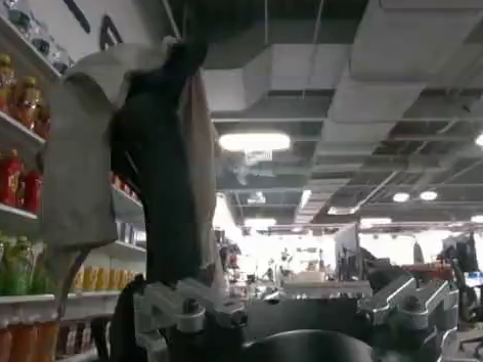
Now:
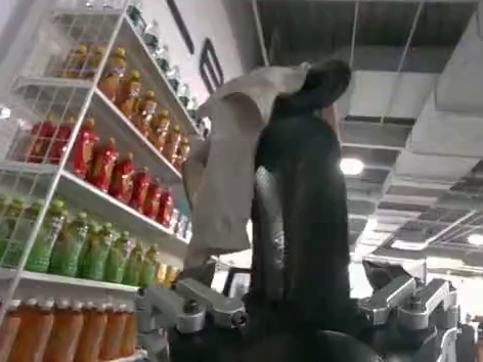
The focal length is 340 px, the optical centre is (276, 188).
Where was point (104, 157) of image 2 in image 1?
out of view
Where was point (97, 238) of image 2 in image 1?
out of view
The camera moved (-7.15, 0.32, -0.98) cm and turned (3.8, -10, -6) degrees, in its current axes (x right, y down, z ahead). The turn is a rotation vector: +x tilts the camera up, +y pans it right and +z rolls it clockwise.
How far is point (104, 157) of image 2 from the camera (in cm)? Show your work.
In image 1: out of view, so can't triangulate
Depth ~ 80.7 cm
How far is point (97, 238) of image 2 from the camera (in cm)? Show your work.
In image 1: out of view, so can't triangulate
Depth ~ 83.9 cm
